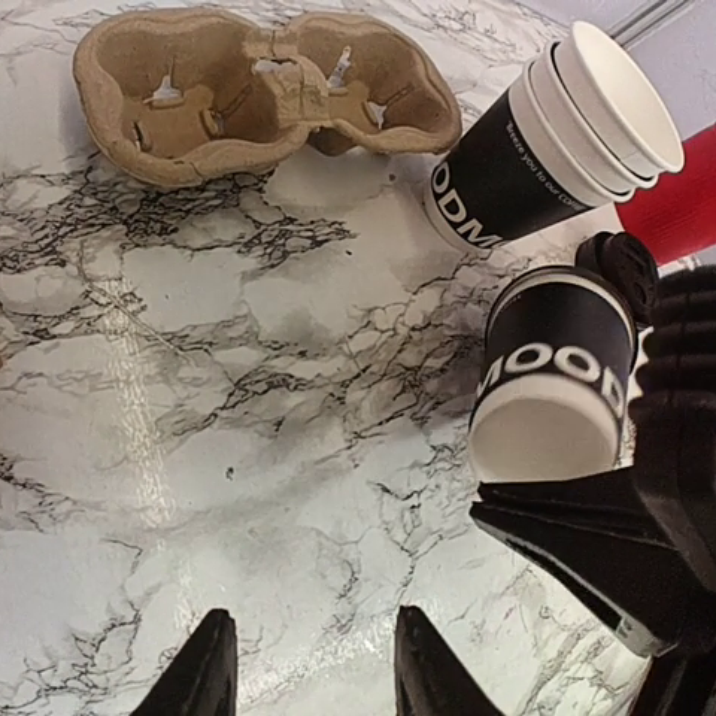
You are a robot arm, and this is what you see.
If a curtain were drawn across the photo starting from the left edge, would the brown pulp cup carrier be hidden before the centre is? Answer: Yes.
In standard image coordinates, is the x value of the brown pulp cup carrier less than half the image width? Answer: Yes.
